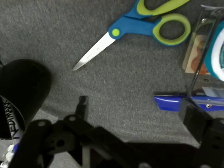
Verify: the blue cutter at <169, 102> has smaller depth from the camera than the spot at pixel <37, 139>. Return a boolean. False
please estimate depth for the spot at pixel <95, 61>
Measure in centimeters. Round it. I'd say 27 cm.
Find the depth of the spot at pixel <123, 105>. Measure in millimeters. Estimated at 314 mm.
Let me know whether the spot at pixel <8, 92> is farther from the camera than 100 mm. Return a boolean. True
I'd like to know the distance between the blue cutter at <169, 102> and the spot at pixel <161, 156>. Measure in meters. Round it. Estimated: 0.21 m.
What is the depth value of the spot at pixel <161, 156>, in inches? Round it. 3 in from the camera.
